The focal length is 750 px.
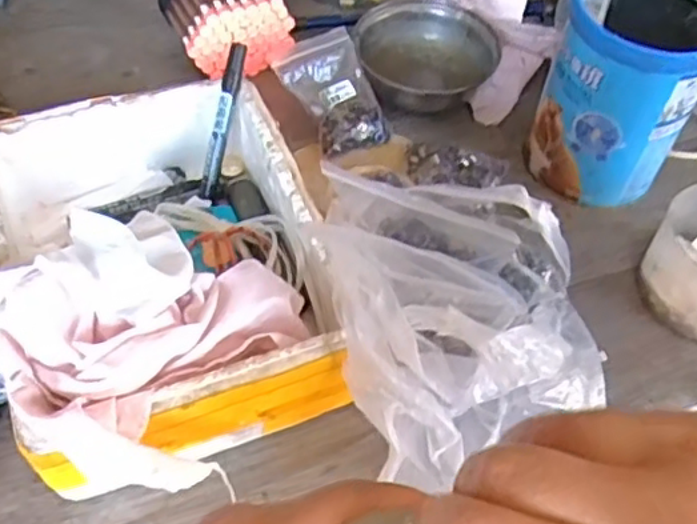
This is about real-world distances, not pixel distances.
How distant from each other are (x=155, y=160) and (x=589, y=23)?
0.377 m

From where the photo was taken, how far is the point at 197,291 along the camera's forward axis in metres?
0.499

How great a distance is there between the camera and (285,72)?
70.9cm

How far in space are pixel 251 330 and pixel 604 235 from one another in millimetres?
354

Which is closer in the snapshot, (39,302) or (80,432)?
(80,432)

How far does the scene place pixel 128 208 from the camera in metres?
0.626

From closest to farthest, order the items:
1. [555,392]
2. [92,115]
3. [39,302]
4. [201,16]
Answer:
[39,302] < [555,392] < [92,115] < [201,16]

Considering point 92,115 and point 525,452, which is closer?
point 525,452

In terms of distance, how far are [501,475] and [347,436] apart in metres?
0.394

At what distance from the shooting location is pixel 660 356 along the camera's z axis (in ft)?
1.994

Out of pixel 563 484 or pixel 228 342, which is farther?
pixel 228 342

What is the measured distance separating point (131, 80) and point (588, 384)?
536mm

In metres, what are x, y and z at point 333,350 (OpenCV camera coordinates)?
(-0.010, 0.057, 0.489)

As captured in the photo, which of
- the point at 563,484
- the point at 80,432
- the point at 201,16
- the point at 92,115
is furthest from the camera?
the point at 201,16

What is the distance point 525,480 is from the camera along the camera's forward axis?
0.166 m

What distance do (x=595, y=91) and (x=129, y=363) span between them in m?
0.422

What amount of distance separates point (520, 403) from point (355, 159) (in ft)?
0.959

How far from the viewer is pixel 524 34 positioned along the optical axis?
2.635 feet

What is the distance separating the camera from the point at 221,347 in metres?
0.489

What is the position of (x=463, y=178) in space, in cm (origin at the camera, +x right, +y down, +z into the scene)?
(10.2, -7.5, 67.3)

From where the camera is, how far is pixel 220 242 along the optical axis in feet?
1.945

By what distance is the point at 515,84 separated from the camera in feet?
2.602

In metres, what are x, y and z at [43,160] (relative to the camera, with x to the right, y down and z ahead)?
(-0.251, -0.083, 0.612)
